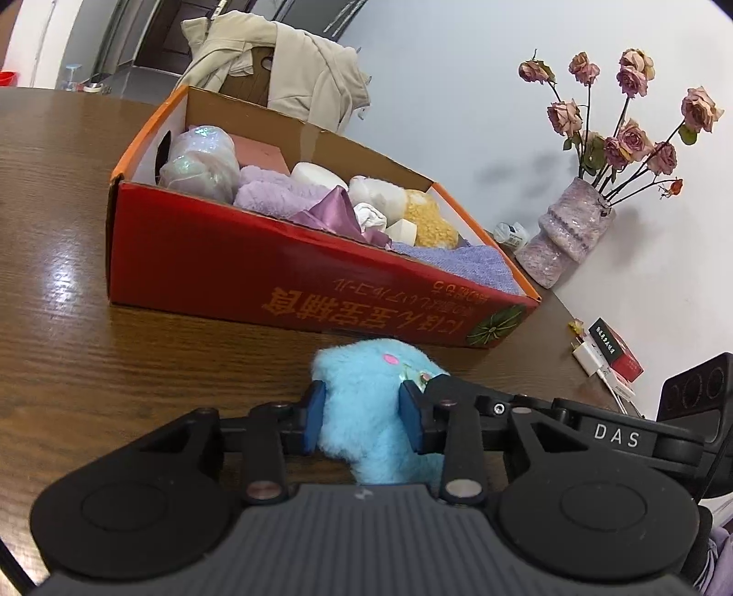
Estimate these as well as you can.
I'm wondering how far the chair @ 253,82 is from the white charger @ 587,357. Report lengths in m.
1.008

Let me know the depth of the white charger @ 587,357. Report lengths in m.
0.456

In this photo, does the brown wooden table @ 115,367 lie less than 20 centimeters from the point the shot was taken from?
Yes

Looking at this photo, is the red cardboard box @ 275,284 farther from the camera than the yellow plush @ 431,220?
No

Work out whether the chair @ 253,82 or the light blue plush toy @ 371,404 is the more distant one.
chair

